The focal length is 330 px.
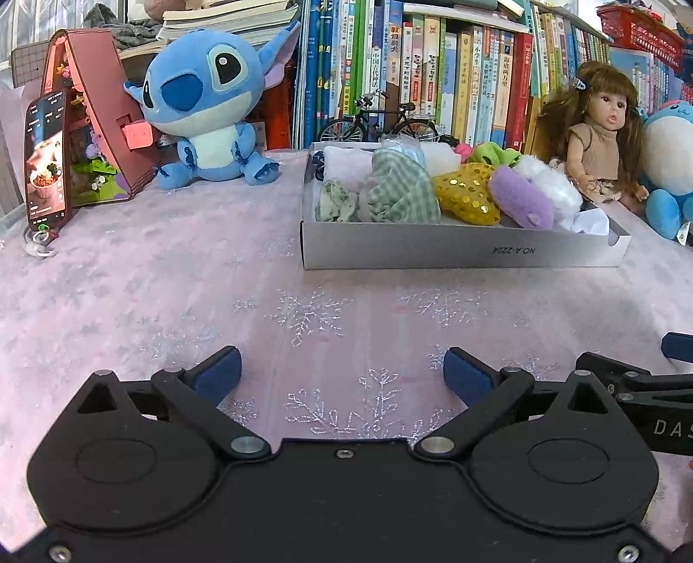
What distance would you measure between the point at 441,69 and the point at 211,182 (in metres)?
0.376

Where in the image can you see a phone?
[47, 160]

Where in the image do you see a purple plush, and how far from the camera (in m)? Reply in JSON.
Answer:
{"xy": [522, 202], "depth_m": 0.239}

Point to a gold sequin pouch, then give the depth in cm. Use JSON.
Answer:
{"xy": [466, 197], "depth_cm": 25.9}

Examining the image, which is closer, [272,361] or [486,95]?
[272,361]

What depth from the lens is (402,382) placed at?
0.149 m

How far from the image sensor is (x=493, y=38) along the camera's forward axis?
1.209 ft

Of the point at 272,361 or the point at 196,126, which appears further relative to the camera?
the point at 196,126

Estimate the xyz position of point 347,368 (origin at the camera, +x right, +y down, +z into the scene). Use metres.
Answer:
(0.002, 0.047, 0.155)

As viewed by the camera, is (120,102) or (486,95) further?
(486,95)

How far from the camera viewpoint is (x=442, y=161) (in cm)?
29.5

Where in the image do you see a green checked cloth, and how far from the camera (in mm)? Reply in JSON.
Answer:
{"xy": [401, 191], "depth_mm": 205}

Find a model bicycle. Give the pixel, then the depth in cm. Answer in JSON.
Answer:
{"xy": [377, 124], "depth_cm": 44.7}

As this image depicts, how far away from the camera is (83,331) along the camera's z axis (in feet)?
0.521

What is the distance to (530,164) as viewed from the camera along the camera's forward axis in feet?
0.923

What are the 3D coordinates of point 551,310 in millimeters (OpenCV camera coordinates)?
(141, 25, 187)

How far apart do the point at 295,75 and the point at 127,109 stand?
241 mm

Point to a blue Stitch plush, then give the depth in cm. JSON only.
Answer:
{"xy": [203, 108], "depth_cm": 27.7}

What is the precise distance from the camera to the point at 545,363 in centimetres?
15.4

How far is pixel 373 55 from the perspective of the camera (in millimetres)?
398

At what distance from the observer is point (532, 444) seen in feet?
0.168

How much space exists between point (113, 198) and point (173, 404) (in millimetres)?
382

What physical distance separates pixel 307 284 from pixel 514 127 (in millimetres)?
445
